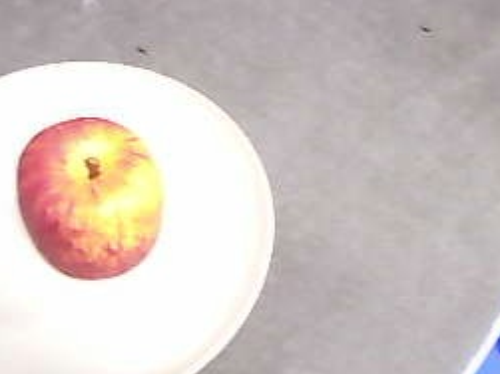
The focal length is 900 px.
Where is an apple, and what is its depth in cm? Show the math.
Pixel: (92, 197)
Opposite edges: (90, 118), (90, 279)
Span in pixels = 279 - 118 = 161 px
Real span ≈ 8.0 cm
Distance = focal length · real span / span in pixels = 900 · 8.0 / 161 = 44.7 cm
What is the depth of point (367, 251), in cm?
47.9
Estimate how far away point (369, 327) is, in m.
0.46
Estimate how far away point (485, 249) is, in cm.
48.0
